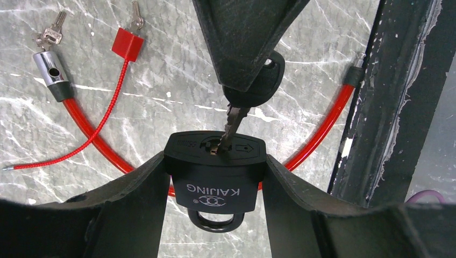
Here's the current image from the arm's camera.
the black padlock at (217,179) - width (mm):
50
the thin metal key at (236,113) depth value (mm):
111
